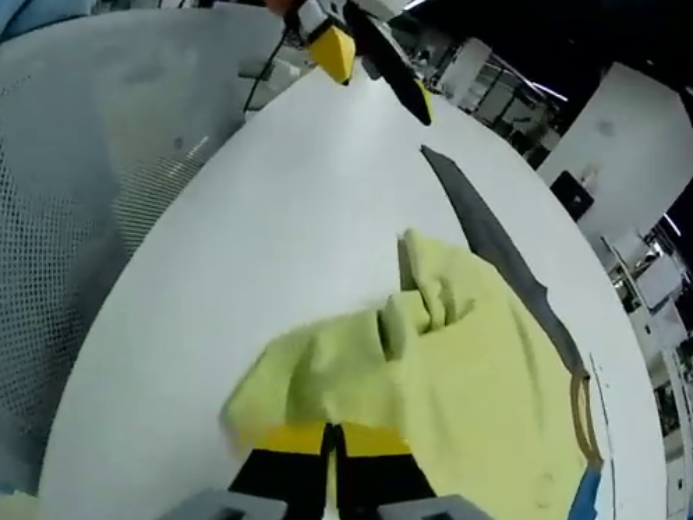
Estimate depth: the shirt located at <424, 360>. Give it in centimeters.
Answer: Around 15.0 cm
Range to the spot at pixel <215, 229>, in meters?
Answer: Around 0.194 m
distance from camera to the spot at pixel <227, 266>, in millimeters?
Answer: Around 178 mm
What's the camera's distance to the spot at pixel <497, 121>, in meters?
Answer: Around 4.856 m
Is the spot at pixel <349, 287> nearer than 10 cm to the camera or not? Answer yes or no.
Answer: No
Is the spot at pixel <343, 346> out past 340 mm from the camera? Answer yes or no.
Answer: No
